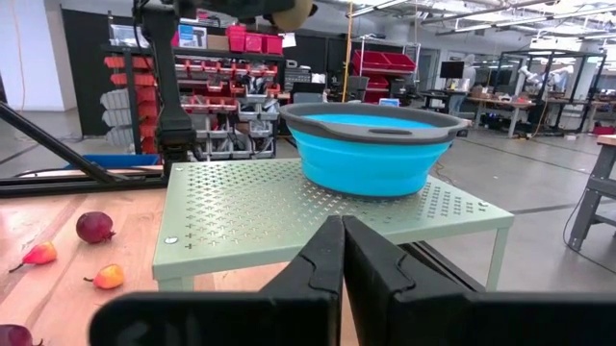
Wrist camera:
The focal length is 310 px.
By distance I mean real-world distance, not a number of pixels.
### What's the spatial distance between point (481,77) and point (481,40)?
0.61m

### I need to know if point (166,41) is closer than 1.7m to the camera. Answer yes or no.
yes

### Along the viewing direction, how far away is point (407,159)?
0.28m

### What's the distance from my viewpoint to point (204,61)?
2.19m

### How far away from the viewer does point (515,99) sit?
5.40m

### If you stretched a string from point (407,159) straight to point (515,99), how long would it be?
6.34m

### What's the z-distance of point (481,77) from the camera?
5.49m

